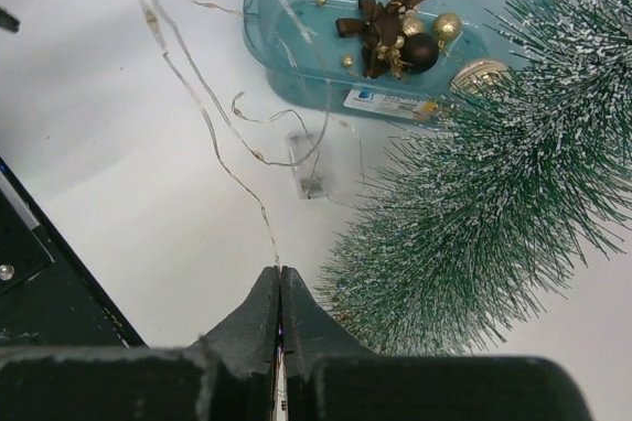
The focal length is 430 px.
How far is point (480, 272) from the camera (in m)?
0.24
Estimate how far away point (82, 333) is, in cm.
38.5
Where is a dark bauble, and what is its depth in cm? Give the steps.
Position in the image: (419, 52)
Endpoints: (400, 52), (439, 52)
Size in pixels = 439 - 400 = 39 px
Physical size ~ 4.7 cm
Depth = focal length * physical size / size in pixels = 430 * 4.7 / 39 = 51.8 cm
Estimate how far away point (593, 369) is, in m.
0.43
